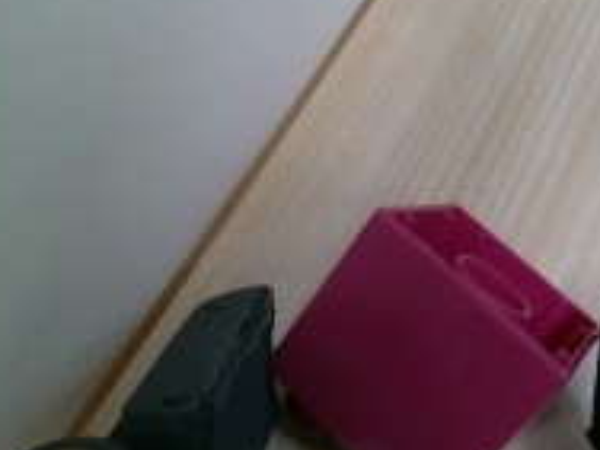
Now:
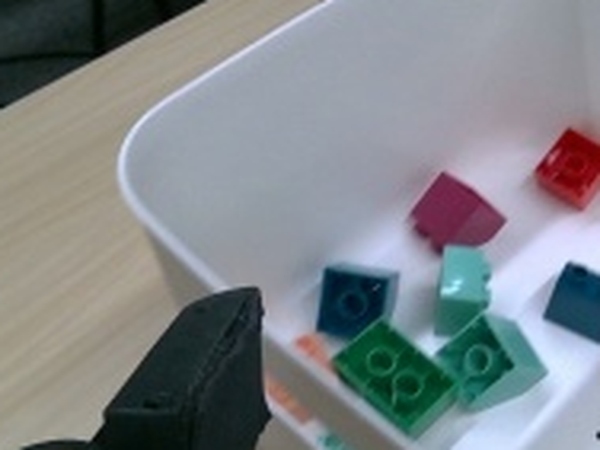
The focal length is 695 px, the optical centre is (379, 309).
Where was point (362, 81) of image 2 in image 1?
out of view
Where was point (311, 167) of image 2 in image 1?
out of view
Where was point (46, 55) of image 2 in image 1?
out of view
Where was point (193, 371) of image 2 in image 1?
on the gripper
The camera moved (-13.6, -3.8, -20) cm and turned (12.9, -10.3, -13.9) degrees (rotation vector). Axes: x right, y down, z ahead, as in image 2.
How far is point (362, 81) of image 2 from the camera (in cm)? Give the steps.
Same point in image 1: out of view, so can't triangulate
Depth ≈ 28.9 cm
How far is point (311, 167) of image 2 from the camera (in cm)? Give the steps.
Same point in image 1: out of view, so can't triangulate
Depth ≈ 29.6 cm
